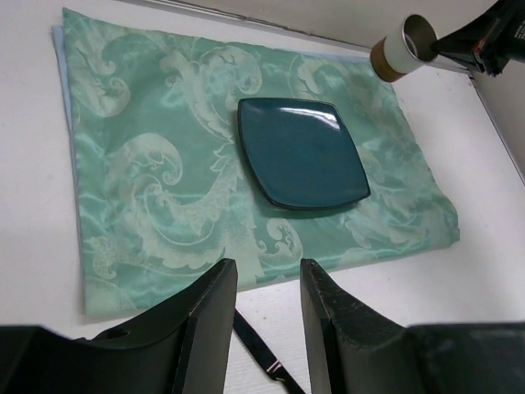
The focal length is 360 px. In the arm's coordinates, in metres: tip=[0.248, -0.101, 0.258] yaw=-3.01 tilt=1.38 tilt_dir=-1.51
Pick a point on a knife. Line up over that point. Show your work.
Knife: at (247, 335)
Spot straight below the gripper: (179, 350)
Gap right in the image ≈ 0.070 m
Gap up in the image ≈ 0.020 m
Image right, in the arm's axes = (cos(yaw), sin(yaw)) = (cos(-3.01), sin(-3.01)) = (-0.991, -0.131)
Image up, in the arm's axes = (-sin(yaw), cos(yaw)) = (0.131, -0.991)
Move = gap right × image right + gap up × image up = 0.070 × (-0.991, -0.131) + 0.020 × (0.131, -0.991) = (-0.067, -0.029) m
New position = tip + move = (0.248, -0.101) + (-0.067, -0.029) = (0.181, -0.130) m
Distance to move = √((-0.067)² + (-0.029)²) = 0.073 m
Lined up already (within 0.02 m)? 0.073 ≥ 0.02, so no
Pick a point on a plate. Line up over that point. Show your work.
Plate: at (297, 143)
Spot straight below the gripper: (179, 350)
Gap right in the image ≈ 0.126 m
Gap up in the image ≈ 0.286 m
Image right, in the arm's axes = (cos(yaw), sin(yaw)) = (cos(-3.01), sin(-3.01)) = (-0.991, -0.131)
Image up, in the arm's axes = (-sin(yaw), cos(yaw)) = (0.131, -0.991)
Move = gap right × image right + gap up × image up = 0.126 × (-0.991, -0.131) + 0.286 × (0.131, -0.991) = (-0.087, -0.300) m
New position = tip + move = (0.248, -0.101) + (-0.087, -0.300) = (0.161, -0.401) m
Distance to move = √((-0.087)² + (-0.300)²) = 0.312 m
Lined up already (within 0.02 m)? 0.312 ≥ 0.02, so no
